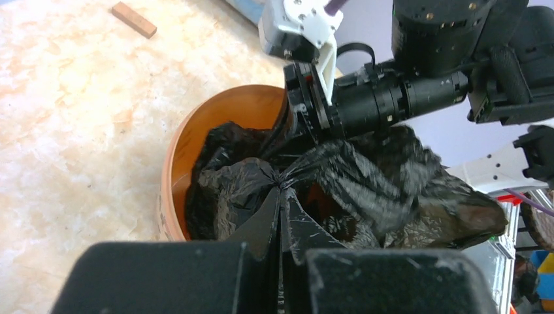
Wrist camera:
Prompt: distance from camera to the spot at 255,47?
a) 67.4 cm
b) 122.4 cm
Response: a

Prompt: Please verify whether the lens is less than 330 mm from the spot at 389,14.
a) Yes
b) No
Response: b

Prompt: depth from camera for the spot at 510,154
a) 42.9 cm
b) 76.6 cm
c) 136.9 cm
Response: a

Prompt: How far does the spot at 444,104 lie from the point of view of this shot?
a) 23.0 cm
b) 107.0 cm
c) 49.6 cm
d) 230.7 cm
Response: a

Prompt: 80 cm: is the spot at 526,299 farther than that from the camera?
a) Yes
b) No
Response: a

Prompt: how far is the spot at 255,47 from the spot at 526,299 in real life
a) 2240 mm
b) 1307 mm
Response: a

